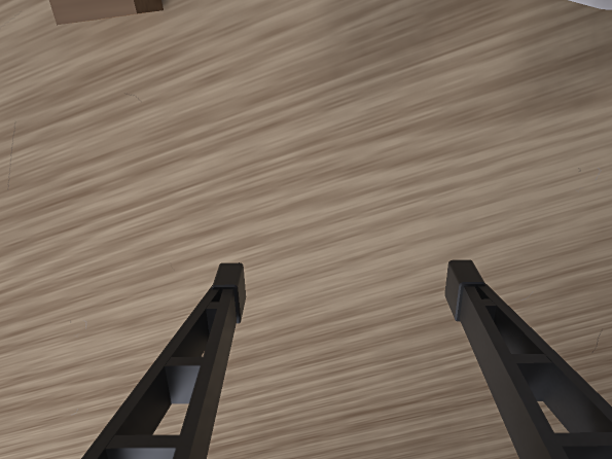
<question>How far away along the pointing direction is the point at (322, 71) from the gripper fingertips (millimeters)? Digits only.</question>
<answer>63</answer>
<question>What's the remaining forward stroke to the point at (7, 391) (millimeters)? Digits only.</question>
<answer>69</answer>
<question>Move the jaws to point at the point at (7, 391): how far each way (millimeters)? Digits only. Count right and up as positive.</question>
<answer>(-189, -122)</answer>
